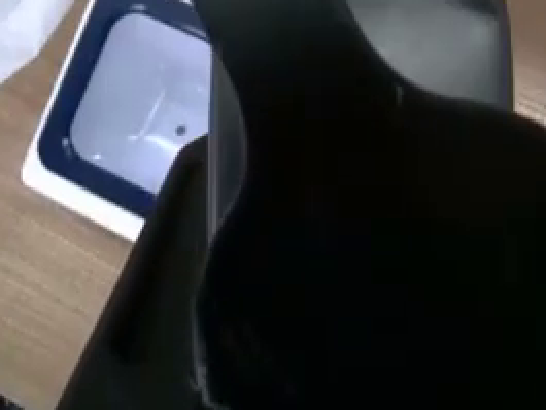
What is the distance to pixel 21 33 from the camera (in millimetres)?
296

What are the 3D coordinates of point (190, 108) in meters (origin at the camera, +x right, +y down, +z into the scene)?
(-0.033, -0.039, 0.271)

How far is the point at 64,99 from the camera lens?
0.28m

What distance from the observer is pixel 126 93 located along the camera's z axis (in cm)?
27.6

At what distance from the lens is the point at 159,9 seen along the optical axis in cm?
27.7

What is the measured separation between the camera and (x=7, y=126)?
347 millimetres

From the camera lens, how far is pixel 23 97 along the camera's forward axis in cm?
34.8

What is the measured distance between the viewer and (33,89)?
34.7 centimetres

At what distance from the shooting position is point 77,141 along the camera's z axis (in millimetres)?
280

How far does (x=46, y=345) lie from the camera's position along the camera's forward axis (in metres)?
0.33
